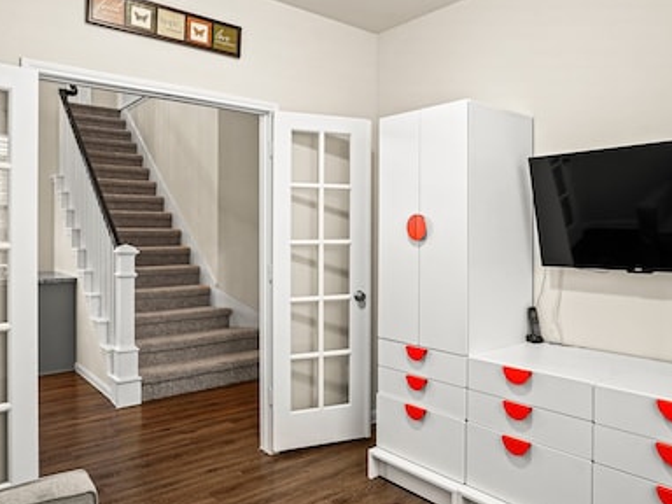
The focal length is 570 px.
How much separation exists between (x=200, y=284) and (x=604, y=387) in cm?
448

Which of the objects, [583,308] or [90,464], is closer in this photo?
[583,308]

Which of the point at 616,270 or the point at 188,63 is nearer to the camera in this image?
the point at 616,270

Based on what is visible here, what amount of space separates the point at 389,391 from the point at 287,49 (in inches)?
83.8

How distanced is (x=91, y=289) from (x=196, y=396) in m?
1.45

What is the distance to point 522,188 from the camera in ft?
9.45

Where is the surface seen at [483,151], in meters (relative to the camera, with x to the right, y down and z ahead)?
(0.72, -0.49, 2.70)

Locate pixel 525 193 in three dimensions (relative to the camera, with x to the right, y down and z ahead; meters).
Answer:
(0.99, -0.30, 2.89)

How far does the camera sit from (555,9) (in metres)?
2.84

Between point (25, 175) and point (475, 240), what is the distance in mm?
1995

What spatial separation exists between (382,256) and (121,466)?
1885mm

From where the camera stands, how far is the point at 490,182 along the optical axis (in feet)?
8.96

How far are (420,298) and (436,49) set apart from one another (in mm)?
1650

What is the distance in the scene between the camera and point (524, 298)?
2.90 meters

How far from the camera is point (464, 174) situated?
2637mm

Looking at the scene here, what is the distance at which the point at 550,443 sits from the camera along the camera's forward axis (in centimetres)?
227

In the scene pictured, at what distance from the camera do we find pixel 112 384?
442 cm

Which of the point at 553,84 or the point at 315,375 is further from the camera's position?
the point at 315,375

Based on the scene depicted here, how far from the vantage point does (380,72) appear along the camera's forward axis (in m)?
3.97

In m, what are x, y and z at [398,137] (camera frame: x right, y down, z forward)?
(0.34, -0.61, 3.01)

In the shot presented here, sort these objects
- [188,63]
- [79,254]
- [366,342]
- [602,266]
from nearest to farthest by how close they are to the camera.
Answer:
[602,266]
[188,63]
[366,342]
[79,254]

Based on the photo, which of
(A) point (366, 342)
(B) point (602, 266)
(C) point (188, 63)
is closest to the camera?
(B) point (602, 266)

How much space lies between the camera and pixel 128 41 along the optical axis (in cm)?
290
